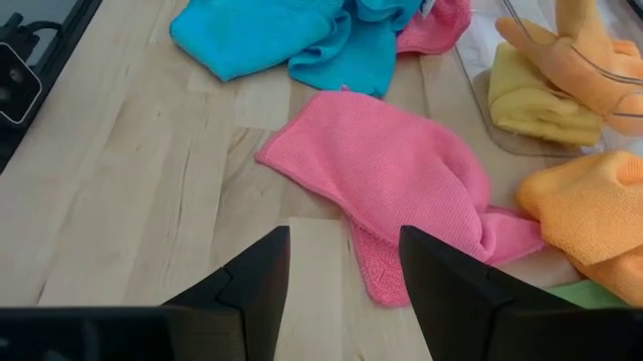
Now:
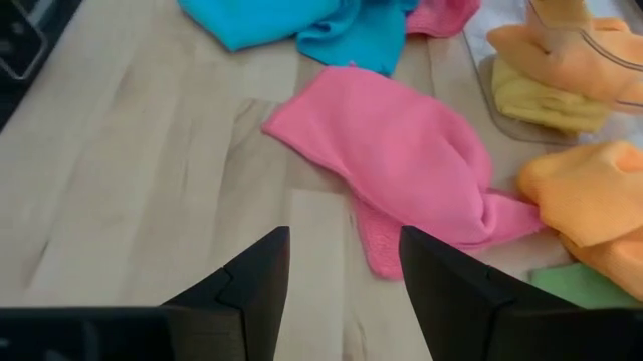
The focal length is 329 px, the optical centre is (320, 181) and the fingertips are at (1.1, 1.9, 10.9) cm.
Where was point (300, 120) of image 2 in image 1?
[293, 147]
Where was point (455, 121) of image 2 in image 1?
[450, 140]
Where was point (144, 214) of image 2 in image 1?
[139, 251]
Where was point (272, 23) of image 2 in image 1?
[264, 51]
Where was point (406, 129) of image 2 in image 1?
[400, 152]
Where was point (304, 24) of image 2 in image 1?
[296, 50]
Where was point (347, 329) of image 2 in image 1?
[347, 360]
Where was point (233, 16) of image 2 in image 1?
[224, 47]
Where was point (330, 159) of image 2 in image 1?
[325, 186]
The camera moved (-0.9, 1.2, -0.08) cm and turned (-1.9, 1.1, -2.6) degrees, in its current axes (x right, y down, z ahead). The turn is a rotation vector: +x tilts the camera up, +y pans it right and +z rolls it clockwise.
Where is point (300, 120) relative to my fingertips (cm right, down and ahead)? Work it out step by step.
In image 1: (293, 147)
Lens distortion: small
Corrected for the turn = (293, 147) rotated by (1.9, -1.1, 2.6) degrees = (288, 135)
Disparity in y = 135 - 120 = 15 px
Pixels from centre = 135 - 181 = -46 px
Depth = (focal length × move down - pixels from centre × move ahead) / disparity = (329 × 1.2 - (-46) × (-0.08)) / 15 = (394.8 - 3.68) / 15 = 391.12 / 15 = 26.1 cm
Right of the camera = (x - centre x) × depth / focal length = (300 - 320) × 26.1 / 329 = -1.6 cm
Down from the camera = (y - centre y) × depth / focal length = (120 - 181) × 26.1 / 329 = -4.8 cm
Offset = (right, down, depth) - fingertips = (-1.6, -4.8, 26.1) - (1.1, 1.9, 10.9) = (-2.7, -6.7, 15.2) cm
Between the fingers? no
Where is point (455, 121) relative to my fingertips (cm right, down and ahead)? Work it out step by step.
In image 1: (450, 140)
Lens distortion: small
Corrected for the turn = (450, 140) rotated by (1.9, -1.1, 2.6) degrees = (445, 135)
Disparity in y = 135 - 121 = 14 px
Pixels from centre = 135 - 181 = -46 px
Depth = (focal length × move down - pixels from centre × move ahead) / disparity = (329 × 1.2 - (-46) × (-0.08)) / 14 = (394.8 - 3.68) / 14 = 391.12 / 14 = 27.9 cm
Right of the camera ≈ 11.6 cm
Down from the camera ≈ -5.1 cm
Offset = (right, down, depth) - fingertips = (11.6, -5.1, 27.9) - (1.1, 1.9, 10.9) = (10.5, -7.0, 17.0) cm
Between the fingers? no
